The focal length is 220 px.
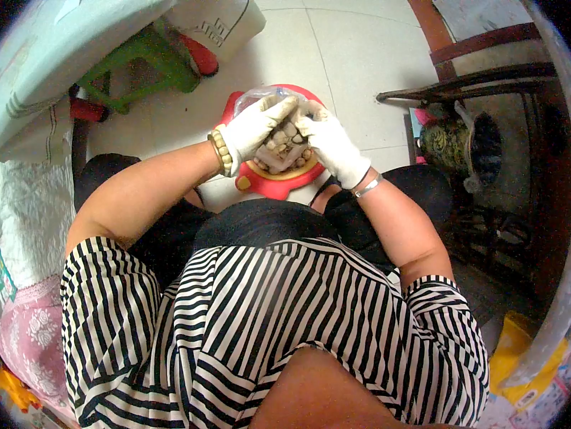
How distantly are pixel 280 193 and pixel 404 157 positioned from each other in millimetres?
523

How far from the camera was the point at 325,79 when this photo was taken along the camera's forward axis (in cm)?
63.9

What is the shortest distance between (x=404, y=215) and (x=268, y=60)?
0.631m

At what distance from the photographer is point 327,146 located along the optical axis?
1.001 feet

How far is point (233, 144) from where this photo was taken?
11.18 inches

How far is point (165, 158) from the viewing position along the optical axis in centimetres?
23.7

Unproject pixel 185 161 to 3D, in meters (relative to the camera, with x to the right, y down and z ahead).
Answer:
(-0.127, -0.068, 0.252)

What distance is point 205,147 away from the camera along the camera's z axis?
0.890ft

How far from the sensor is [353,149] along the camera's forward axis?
30.9cm

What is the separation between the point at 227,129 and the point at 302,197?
0.444 m

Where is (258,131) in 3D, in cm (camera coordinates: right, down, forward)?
(-3.7, -11.5, 28.9)

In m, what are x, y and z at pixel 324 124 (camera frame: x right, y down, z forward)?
(0.059, -0.135, 0.309)

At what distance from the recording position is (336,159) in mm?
308

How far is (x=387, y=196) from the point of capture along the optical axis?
0.311 meters

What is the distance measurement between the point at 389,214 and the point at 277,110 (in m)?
0.224

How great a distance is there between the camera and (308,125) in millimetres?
310
